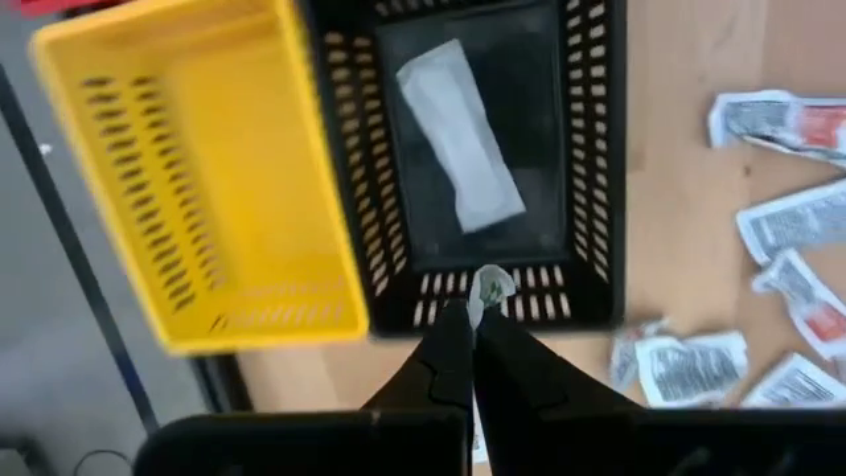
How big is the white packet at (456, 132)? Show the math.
Real size ≈ 8.7 cm
Opposite edges: (425, 53), (493, 223)
Size in the image = √((493 - 425)² + (223 - 53)²) = 183 px
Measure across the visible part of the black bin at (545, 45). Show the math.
Real size ≈ 11.0 cm
Opposite edges: (336, 168), (624, 168)
Size in the image = 624 - 336 = 288 px
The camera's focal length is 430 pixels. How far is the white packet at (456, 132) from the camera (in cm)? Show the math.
Distance = focal length × real size / size in the image = 430 × 8.7 / 183 = 20.4 cm
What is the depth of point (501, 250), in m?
0.226
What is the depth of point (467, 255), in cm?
23.0
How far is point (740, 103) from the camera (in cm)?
18.4
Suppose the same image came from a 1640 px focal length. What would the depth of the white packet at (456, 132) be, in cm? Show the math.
Distance = focal length × real size / size in the image = 1640 × 8.7 / 183 = 78.0 cm
